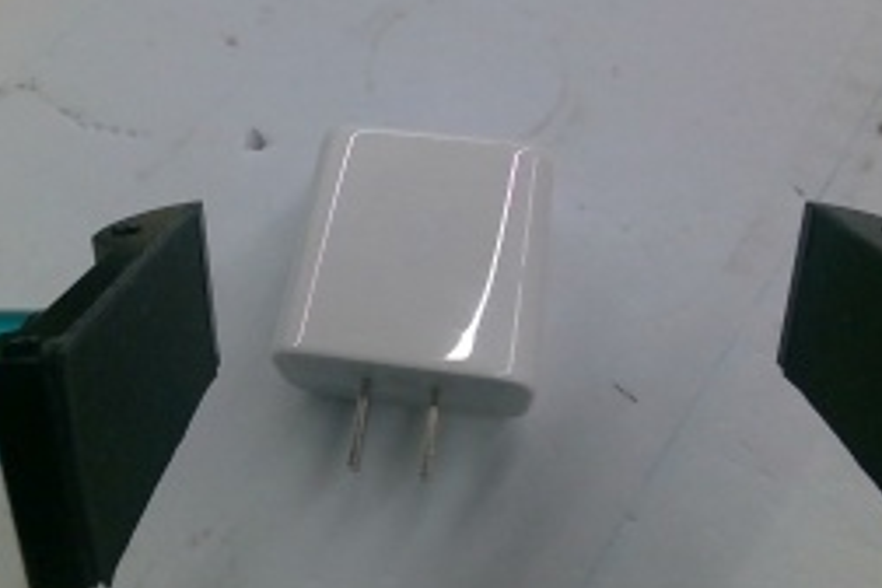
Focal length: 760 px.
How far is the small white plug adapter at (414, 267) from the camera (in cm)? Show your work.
Real size ≈ 5.1 cm
Edge pixels: (401, 398), (429, 133)
Size in the image = √((429 - 401)² + (398 - 133)²) = 266 px
Depth = focal length × real size / size in the image = 760 × 5.1 / 266 = 14.6 cm
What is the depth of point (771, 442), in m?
0.15
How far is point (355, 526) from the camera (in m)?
0.14
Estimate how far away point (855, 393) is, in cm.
9.2
